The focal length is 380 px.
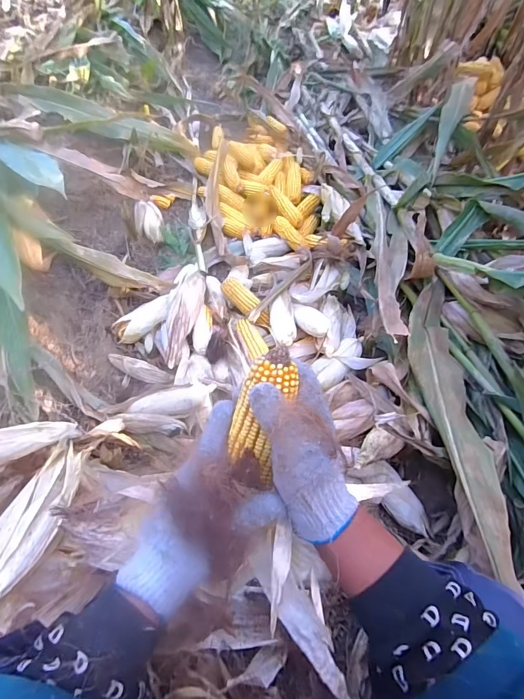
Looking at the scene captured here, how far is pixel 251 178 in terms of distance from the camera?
146.0cm

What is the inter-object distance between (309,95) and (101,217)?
114.9 cm

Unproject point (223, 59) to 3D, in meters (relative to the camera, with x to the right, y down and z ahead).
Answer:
(-0.235, -1.762, 2.301)

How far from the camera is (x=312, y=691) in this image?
0.611 m

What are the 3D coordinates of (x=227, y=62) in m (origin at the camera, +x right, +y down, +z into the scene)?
(-0.208, -1.727, 2.275)

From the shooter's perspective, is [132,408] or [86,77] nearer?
[132,408]

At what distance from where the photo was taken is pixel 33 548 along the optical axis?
49.8 cm

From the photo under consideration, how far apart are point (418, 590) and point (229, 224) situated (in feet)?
4.075

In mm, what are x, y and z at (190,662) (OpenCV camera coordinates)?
(-114, 498, 602)

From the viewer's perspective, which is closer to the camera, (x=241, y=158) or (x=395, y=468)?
(x=395, y=468)

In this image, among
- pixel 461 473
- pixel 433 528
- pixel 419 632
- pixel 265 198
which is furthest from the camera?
pixel 265 198

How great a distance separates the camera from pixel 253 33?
2.297 m

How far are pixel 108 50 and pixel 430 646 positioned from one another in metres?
2.218

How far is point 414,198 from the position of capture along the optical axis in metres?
1.131

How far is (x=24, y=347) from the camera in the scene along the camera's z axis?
0.817 m

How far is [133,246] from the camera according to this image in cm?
123.5

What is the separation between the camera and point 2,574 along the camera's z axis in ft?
1.562

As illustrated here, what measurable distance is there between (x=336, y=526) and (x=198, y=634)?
509 mm

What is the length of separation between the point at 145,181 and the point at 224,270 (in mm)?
512

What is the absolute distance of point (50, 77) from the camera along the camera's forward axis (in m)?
1.706

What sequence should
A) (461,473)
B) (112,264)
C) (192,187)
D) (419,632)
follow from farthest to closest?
(192,187)
(112,264)
(461,473)
(419,632)

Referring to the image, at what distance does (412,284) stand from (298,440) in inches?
34.86
